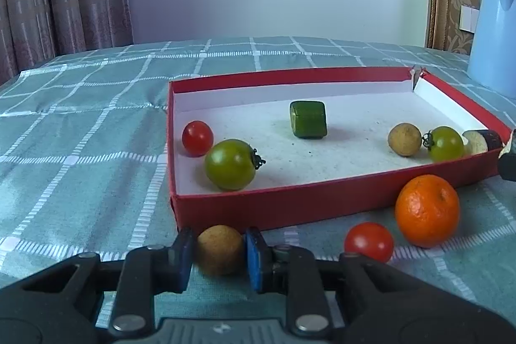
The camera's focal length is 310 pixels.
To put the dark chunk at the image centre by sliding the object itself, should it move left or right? left
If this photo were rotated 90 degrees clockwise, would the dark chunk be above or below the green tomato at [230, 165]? below
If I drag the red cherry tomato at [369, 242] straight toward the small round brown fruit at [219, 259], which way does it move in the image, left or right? left
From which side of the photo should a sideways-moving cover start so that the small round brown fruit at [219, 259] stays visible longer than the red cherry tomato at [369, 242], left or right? right
